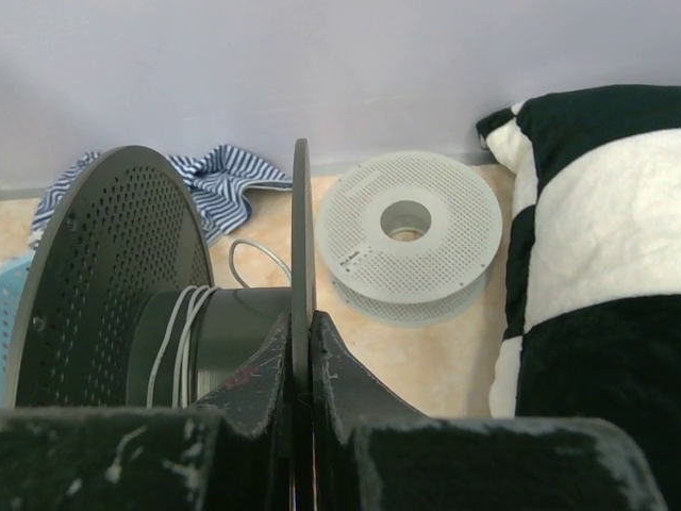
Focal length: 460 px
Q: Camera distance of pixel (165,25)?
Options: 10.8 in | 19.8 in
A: 19.8 in
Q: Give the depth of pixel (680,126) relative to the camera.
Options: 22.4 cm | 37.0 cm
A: 37.0 cm
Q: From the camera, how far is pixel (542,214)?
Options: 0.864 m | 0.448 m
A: 0.448 m
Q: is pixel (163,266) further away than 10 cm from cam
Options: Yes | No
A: Yes
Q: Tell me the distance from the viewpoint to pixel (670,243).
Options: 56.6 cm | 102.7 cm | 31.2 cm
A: 31.2 cm
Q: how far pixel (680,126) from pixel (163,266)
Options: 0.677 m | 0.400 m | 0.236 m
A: 0.400 m
